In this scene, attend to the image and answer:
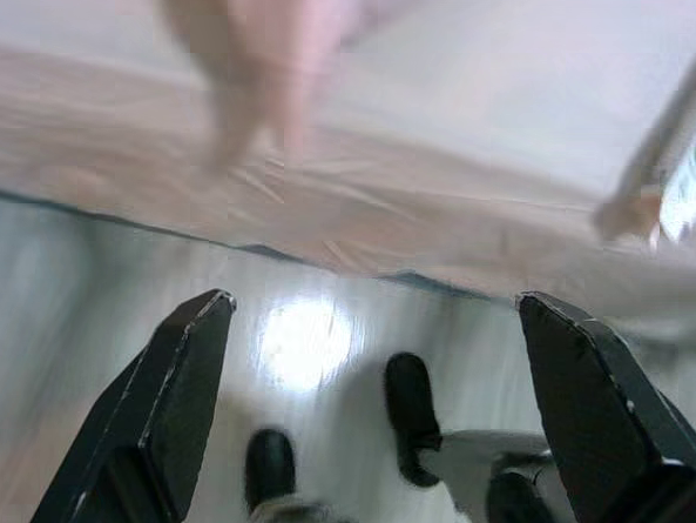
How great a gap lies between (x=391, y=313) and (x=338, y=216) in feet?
1.278

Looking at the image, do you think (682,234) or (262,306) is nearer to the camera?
(682,234)

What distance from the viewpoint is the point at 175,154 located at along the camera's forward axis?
0.988 feet

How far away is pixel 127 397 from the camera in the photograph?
0.073 m

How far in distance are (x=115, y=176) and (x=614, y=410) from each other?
0.374 m

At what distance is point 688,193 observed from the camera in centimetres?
31.3

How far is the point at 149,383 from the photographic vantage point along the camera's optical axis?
2.96 inches

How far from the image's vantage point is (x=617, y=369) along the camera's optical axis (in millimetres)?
79

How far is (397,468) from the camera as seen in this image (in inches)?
26.76

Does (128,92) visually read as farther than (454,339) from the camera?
No

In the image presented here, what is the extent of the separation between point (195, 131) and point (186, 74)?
0.031 m

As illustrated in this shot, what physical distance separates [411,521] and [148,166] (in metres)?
0.593

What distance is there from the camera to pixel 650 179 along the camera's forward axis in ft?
1.009

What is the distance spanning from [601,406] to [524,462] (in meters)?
0.387

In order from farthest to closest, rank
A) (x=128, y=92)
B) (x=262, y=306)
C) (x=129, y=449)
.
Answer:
(x=262, y=306)
(x=128, y=92)
(x=129, y=449)

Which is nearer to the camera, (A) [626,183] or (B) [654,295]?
(A) [626,183]

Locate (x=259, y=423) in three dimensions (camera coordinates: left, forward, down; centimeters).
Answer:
(12.1, 65.4, 22.1)

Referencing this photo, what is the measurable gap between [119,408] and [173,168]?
280 millimetres

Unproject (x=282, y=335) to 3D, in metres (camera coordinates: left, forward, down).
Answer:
(0.093, 0.678, 0.104)

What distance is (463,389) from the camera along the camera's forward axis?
72.5 centimetres

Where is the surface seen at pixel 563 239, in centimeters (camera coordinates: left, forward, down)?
(-14.8, 32.9, -1.5)

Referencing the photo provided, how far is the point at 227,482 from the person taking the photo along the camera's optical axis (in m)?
0.635

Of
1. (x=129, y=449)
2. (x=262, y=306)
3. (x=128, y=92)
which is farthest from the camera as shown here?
(x=262, y=306)
